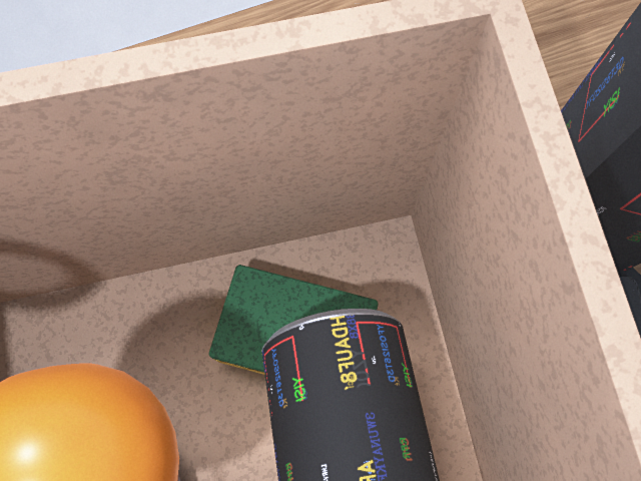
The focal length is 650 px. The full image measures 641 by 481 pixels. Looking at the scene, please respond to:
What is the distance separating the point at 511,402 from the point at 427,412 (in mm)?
110

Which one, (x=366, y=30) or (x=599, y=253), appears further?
(x=366, y=30)

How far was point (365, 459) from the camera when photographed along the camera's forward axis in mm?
273

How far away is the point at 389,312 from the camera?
0.408 meters

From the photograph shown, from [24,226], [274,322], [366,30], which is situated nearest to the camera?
[366,30]

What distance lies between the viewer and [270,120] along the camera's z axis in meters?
0.257

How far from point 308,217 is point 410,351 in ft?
0.342

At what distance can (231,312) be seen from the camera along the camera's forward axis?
37.8 centimetres

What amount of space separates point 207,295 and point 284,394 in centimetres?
13.0

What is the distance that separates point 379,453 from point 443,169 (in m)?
0.138

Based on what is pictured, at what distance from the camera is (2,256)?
0.335 m

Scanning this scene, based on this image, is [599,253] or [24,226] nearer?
[599,253]

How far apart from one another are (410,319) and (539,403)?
0.159 m

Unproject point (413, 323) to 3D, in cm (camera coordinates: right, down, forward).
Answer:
(5.8, 5.2, 40.5)

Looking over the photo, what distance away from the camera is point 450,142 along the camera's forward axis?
0.297 m

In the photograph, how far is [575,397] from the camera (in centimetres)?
21.3

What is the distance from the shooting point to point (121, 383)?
0.231 metres

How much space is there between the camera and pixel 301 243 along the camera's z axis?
421 mm

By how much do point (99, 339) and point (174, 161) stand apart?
7.02 inches

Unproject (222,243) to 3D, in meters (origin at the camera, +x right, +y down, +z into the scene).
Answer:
(-0.059, 0.002, 0.394)

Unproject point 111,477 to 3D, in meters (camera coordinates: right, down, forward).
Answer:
(-0.066, 0.075, 0.207)

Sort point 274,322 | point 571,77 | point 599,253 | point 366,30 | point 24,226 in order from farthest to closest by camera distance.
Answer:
point 571,77 > point 274,322 > point 24,226 > point 366,30 > point 599,253
